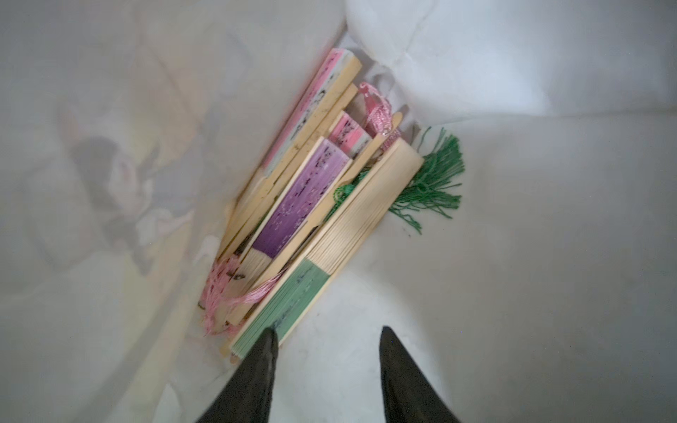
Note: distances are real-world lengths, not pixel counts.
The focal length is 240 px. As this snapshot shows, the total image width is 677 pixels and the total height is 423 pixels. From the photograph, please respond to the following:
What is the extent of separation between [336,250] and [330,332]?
0.069m

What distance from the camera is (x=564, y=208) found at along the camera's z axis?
13.5 cm

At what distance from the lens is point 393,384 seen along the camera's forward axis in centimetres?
7.6

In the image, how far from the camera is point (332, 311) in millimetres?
209

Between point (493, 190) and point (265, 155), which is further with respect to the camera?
point (265, 155)

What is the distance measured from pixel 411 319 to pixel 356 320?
0.046m

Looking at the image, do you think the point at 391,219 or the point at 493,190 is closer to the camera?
the point at 493,190

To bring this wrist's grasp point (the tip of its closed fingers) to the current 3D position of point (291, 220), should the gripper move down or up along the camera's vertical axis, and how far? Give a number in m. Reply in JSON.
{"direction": "up", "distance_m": 0.042}

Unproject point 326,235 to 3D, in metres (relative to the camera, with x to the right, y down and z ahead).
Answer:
(-0.004, 0.020, 0.191)

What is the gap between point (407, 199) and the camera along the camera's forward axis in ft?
0.616

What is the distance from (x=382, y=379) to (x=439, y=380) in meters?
0.090

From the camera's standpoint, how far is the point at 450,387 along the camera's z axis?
5.85 inches

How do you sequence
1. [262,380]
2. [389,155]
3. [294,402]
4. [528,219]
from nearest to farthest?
1. [262,380]
2. [528,219]
3. [389,155]
4. [294,402]

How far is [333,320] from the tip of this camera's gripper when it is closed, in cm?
11.9

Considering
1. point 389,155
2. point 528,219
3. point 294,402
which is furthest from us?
point 294,402

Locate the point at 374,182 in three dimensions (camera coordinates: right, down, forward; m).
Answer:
(0.034, -0.019, 0.183)

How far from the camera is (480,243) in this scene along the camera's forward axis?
0.511 ft

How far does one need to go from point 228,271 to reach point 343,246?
4.43 inches

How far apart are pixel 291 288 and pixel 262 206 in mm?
70

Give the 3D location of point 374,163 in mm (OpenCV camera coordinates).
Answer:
(35, -34, 188)

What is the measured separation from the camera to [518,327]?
0.447ft

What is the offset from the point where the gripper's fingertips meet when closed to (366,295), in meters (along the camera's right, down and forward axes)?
(0.029, 0.016, 0.099)

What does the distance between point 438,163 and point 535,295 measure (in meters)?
0.097

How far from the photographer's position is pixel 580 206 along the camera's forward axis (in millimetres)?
132

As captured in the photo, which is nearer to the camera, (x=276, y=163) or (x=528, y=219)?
(x=528, y=219)

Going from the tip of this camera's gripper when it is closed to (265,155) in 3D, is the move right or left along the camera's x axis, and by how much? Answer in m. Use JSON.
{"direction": "left", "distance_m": 0.056}

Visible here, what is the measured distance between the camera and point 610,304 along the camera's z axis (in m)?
0.118
